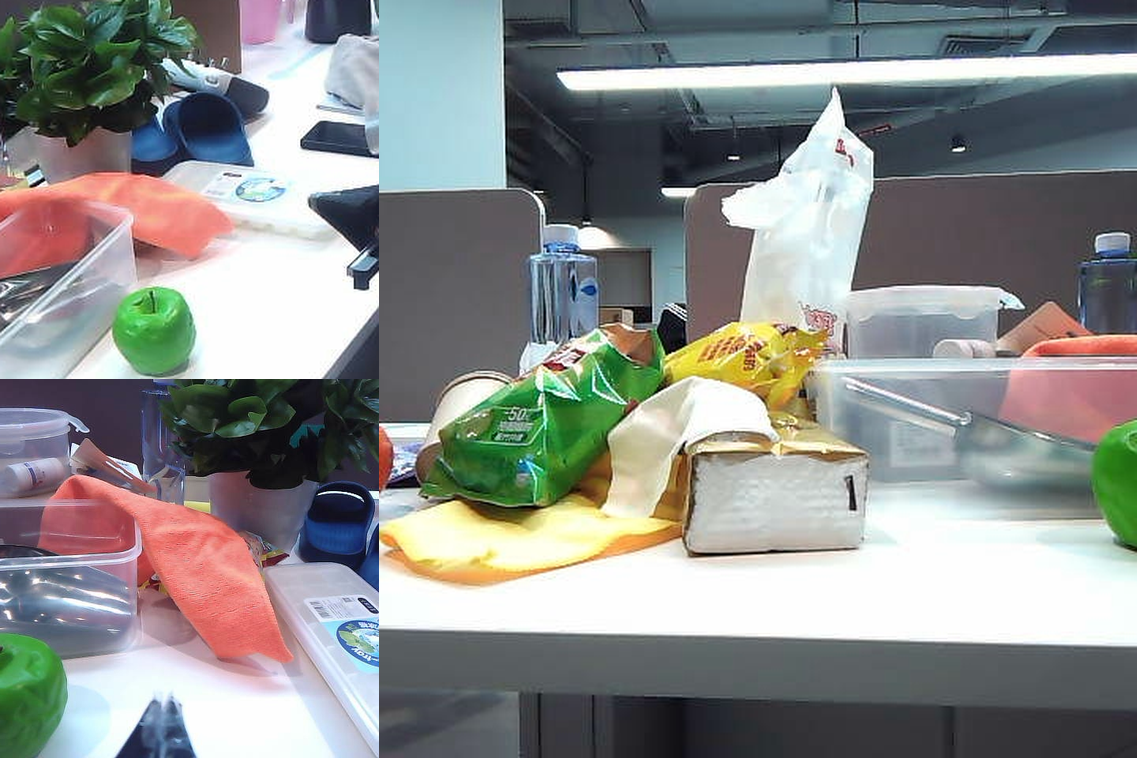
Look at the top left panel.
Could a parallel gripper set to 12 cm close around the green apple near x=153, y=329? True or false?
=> True
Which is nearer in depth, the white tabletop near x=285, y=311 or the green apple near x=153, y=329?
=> It's the green apple.
